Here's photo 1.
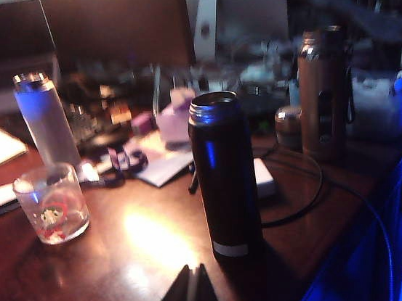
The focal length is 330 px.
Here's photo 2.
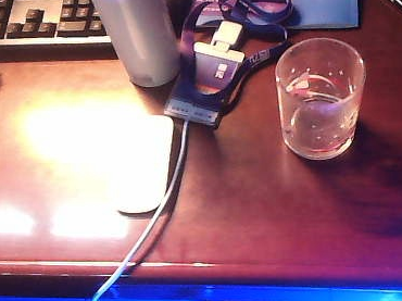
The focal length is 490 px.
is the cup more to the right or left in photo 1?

Left.

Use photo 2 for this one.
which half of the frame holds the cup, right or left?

Right.

